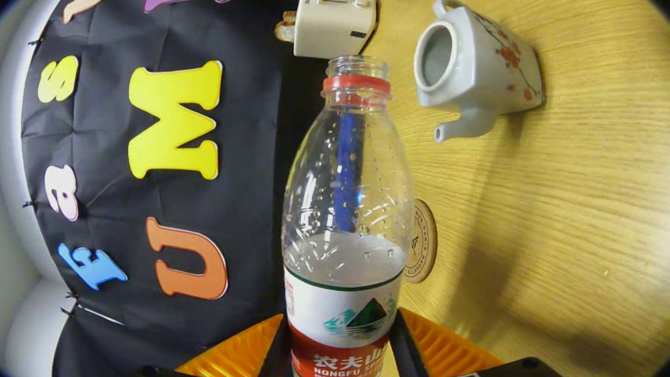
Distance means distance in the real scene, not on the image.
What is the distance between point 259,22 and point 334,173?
77.2cm

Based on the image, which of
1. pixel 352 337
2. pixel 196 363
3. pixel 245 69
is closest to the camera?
pixel 196 363

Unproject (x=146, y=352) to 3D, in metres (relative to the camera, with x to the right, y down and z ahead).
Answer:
(-0.766, 0.717, 0.674)

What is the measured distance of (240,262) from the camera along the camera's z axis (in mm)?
761

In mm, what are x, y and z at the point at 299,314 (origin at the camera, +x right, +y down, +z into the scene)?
(-17, 66, 111)

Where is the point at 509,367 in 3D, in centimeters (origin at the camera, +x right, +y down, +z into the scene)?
(6.4, 7.3, 6.2)

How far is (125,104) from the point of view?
0.606 meters

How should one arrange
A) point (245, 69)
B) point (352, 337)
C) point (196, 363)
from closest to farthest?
point (196, 363), point (352, 337), point (245, 69)

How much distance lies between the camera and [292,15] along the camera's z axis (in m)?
0.596

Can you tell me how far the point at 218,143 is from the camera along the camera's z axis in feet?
2.240

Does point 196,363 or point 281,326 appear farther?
point 281,326

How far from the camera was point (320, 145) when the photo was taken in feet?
0.354

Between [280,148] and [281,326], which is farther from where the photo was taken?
[280,148]

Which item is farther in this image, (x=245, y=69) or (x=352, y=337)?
(x=245, y=69)

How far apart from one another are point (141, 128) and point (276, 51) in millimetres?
470

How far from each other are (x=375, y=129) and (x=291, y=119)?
63.1 centimetres

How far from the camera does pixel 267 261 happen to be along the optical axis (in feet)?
2.511

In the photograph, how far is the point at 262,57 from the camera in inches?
25.45

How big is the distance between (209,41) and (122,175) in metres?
0.534

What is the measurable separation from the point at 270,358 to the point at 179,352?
1059mm

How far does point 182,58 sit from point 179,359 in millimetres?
1165

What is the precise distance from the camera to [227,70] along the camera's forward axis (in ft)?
2.098

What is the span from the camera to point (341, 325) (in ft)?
0.341
